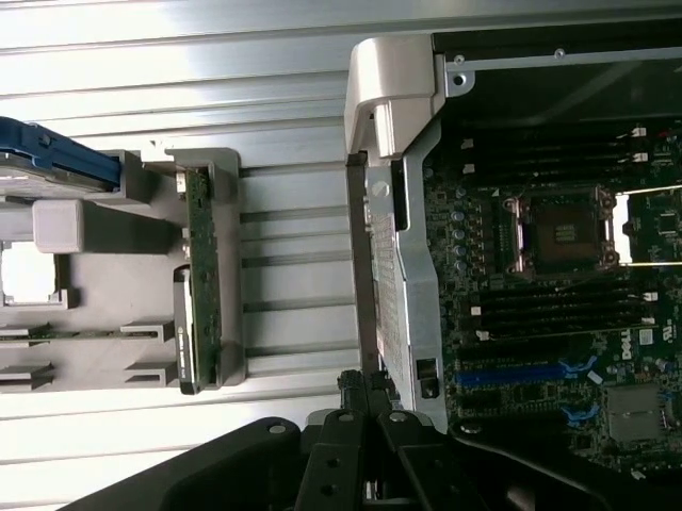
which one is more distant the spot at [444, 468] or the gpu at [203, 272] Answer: The gpu at [203, 272], it's more distant.
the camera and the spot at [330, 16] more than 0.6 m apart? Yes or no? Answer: No.
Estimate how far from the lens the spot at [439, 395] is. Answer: That's 0.200 m.
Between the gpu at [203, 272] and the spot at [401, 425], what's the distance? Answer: Close to 0.232 m.
